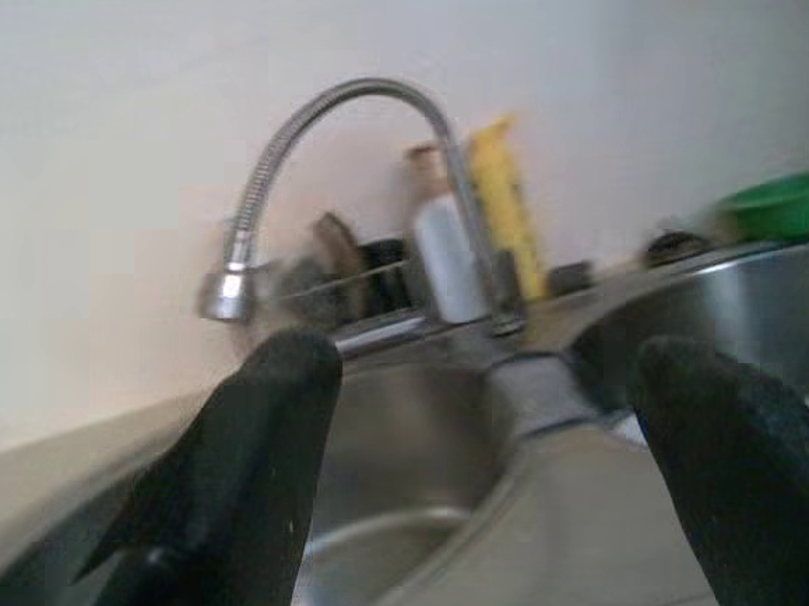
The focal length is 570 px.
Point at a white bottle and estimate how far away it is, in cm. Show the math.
Location: (439, 232)
Endpoints: (412, 149), (467, 321)
Apparent size = √((467 − 412)² + (321 − 149)²) = 181 px
Physical size ≈ 18.2 cm
Depth = focal length × physical size ÷ apparent size = 570 × 18.2 ÷ 181 = 57.3 cm
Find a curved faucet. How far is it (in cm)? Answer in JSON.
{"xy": [228, 292], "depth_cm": 38.3}
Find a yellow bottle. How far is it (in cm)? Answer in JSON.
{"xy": [492, 159], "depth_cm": 57.4}
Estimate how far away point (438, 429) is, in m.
0.507
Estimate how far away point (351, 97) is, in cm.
45.4
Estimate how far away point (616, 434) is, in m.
0.308
